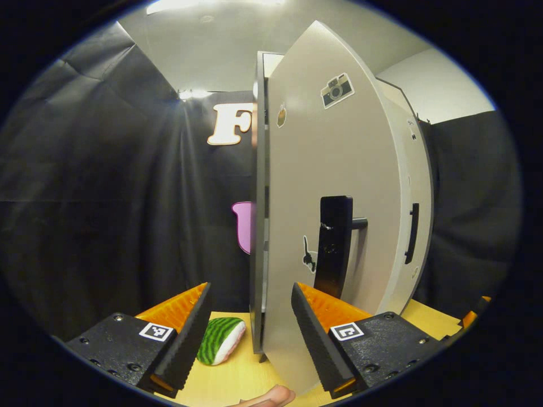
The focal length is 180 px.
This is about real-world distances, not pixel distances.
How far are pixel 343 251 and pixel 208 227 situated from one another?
0.710 metres

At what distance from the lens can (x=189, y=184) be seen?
73.0 cm

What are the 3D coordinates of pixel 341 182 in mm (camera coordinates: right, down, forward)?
(75, -25, 182)

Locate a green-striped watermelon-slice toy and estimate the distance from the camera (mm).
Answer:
(220, 340), 355 mm

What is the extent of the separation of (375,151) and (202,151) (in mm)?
765

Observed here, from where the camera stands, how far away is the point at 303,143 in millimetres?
256

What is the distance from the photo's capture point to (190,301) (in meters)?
0.093

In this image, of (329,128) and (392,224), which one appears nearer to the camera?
(392,224)

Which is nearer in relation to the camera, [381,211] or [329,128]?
[381,211]

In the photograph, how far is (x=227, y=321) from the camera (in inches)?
17.80

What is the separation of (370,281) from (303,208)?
15.4 centimetres

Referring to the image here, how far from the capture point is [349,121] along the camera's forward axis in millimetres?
153

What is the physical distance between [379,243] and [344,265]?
0.034 m

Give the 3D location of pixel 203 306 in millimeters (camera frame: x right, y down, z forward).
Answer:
(-42, 75, 92)

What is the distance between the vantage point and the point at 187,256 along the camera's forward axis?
0.718m

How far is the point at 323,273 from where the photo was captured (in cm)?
14.9

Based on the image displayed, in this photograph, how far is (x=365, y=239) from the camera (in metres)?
0.139

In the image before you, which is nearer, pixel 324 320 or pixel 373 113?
pixel 324 320
